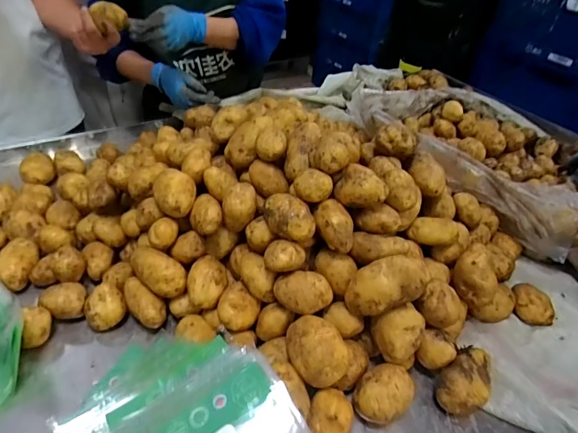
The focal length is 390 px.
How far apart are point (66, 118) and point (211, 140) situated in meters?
0.62

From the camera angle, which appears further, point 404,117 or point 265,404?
point 404,117

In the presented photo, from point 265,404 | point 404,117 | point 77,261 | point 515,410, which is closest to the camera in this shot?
point 265,404

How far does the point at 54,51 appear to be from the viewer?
1.05 metres

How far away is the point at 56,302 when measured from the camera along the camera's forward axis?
605 mm

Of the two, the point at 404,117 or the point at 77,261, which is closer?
the point at 77,261

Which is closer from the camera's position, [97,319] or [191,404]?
[191,404]

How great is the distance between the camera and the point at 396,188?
2.006 ft

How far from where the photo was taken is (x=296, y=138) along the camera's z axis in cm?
67.2

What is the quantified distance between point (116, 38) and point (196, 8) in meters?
0.25

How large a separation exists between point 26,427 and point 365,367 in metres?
0.45

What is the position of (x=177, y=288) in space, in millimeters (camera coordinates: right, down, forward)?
(-173, 112, 611)

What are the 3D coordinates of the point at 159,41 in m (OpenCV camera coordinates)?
(-0.277, -0.374, 0.843)

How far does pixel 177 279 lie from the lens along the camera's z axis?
2.012ft

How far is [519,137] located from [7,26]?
1.24 m

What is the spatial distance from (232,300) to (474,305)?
0.40 meters

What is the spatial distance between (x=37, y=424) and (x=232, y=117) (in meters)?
0.55

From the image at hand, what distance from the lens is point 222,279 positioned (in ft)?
2.04

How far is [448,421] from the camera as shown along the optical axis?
1.829 feet

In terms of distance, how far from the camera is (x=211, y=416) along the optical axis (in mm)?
475

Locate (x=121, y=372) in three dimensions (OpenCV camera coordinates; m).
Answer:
(-0.242, 0.225, 0.570)

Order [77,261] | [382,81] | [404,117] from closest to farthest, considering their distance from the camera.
[77,261] → [404,117] → [382,81]

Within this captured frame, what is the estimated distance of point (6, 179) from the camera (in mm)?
938
